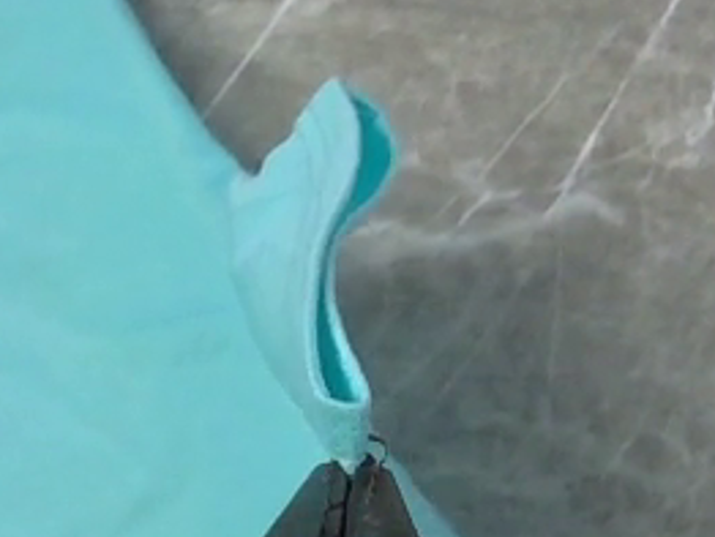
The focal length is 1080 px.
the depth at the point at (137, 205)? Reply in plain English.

14.4 inches from the camera.

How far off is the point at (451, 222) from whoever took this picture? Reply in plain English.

Around 13.6 inches.

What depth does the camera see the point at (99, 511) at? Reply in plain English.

Its depth is about 13.0 inches.

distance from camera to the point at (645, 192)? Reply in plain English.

Estimated at 13.2 inches.

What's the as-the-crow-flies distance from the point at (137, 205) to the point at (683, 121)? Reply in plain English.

I'd say 7.1 inches.

